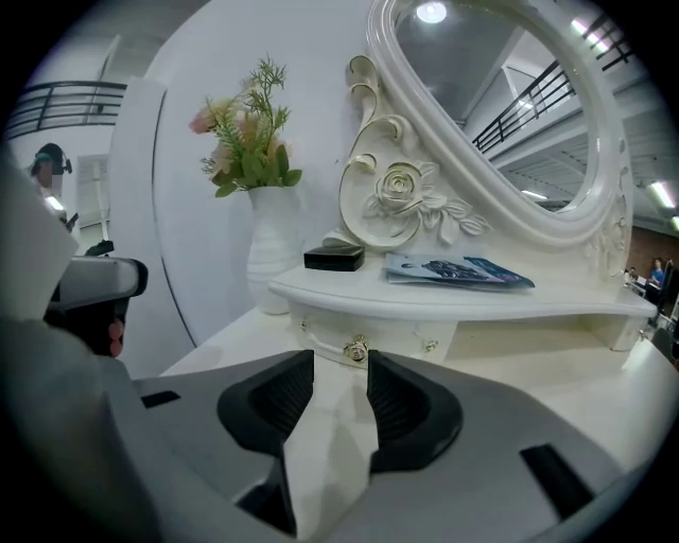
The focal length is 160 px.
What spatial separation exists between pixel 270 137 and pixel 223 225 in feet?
1.03

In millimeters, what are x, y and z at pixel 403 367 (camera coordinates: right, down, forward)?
(33, 51, 75)

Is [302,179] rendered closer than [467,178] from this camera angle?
No

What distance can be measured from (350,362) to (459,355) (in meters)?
0.13

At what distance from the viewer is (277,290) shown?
14.7cm

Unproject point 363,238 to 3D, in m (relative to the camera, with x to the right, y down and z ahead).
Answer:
(0.031, -0.047, 0.222)

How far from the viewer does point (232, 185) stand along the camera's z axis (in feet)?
0.62

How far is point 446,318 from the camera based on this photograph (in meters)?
0.10

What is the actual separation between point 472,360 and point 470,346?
0.081 feet

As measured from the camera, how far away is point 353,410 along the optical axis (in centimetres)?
11.1

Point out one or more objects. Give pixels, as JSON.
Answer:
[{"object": "white wooden drawer", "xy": [401, 339]}]

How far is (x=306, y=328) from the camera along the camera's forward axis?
0.16 metres

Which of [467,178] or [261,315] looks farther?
[261,315]

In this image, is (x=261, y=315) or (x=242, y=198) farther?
(x=242, y=198)

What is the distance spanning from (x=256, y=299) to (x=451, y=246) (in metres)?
0.31

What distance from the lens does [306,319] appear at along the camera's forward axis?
15.8 cm

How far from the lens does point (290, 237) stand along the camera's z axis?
0.792 feet

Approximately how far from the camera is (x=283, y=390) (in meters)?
0.07
